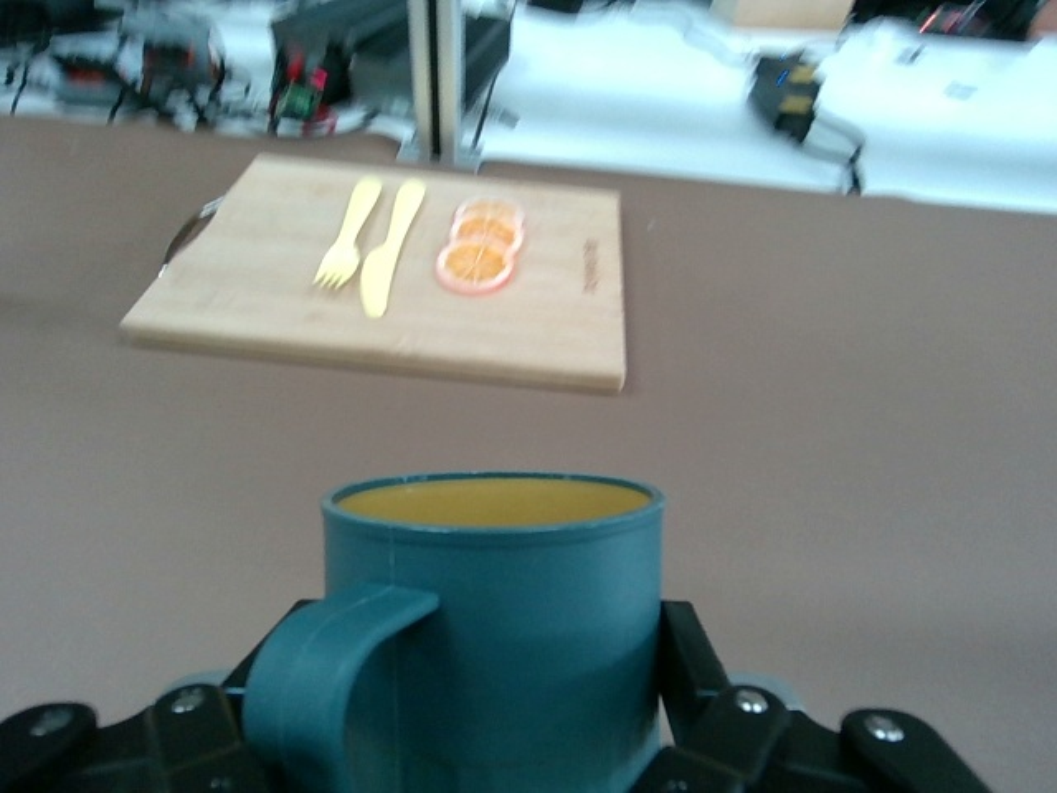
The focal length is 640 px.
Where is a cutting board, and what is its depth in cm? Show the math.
Position in the image: (236, 293)
Edge pixels: (185, 248), (622, 292)
Size in pixels = √((622 - 185)² + (292 - 248)²) = 439 px
True size ≈ 32.4 cm
Distance from the camera = focal length · true size / size in pixels = 640 · 32.4 / 439 = 47.2 cm
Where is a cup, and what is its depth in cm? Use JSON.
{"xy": [474, 651], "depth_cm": 10.8}
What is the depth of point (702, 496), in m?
0.365
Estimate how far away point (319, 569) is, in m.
0.317
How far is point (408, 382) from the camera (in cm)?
41.2
